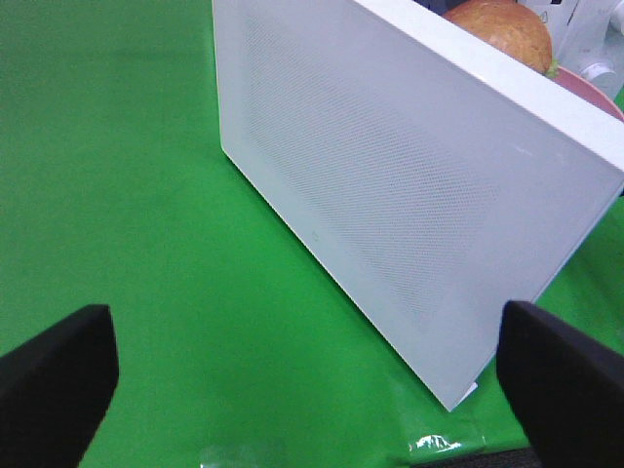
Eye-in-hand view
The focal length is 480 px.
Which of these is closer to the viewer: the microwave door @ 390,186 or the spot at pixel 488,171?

The spot at pixel 488,171

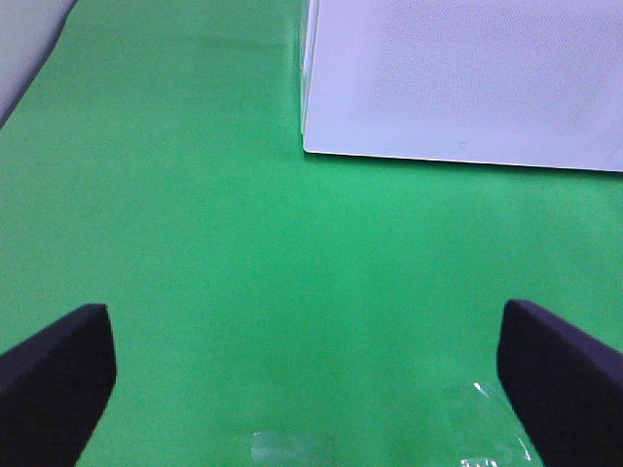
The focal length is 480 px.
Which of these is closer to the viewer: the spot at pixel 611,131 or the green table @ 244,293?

The green table @ 244,293

